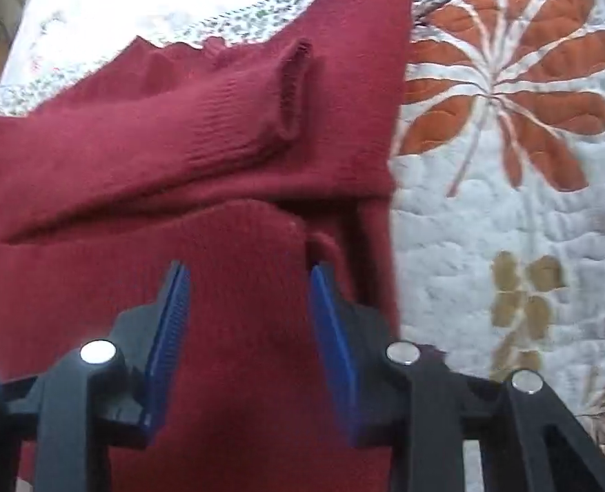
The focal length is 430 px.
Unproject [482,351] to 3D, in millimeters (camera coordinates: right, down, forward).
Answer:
(94, 58, 204)

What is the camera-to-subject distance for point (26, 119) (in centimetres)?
37.7

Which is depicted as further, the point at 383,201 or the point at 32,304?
the point at 32,304

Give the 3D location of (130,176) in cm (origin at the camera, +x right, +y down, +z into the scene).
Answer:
(-10.1, -3.9, 23.2)

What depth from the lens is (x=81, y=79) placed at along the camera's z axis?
1.331 feet

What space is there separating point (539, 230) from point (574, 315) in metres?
0.058

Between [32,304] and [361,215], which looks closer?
[361,215]

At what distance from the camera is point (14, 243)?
294 mm

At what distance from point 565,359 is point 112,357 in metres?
0.244

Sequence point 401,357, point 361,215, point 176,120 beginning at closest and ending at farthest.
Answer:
point 401,357 → point 361,215 → point 176,120

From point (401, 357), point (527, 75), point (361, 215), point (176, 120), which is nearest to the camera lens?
point (401, 357)

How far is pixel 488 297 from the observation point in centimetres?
20.1

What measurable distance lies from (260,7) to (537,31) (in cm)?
31.5

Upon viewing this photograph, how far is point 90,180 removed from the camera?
0.817 feet

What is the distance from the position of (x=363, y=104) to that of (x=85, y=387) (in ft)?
0.543

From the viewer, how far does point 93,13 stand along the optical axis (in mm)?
829

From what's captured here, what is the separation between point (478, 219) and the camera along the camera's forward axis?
0.199 m

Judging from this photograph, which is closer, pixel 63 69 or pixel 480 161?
pixel 480 161

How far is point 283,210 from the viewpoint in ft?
0.640

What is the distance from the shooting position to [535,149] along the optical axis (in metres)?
0.208

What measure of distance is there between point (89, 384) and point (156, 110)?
0.788 feet

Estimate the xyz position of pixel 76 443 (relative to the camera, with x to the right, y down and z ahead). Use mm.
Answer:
(-33, 32, 54)

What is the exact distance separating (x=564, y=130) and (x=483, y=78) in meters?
0.059
